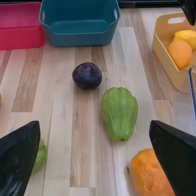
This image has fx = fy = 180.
Operator: Determine the physical width of the dark purple fruit at pixel (87,75). [centimeters] No need to be exact.
Robot: Roughly 6 cm.
Operator: Hey, how wide's the green squash at pixel (120,112), in centimeters? No need to be exact.
Robot: Roughly 6 cm.
Operator: Let me know the depth of the teal basket at pixel (79,16). [centimeters] No need to be exact.
Robot: Roughly 54 cm.
Operator: How much distance separates the camera from the green squash at pixel (120,112), in centimeters? No need to be exact.
Robot: Roughly 32 cm.
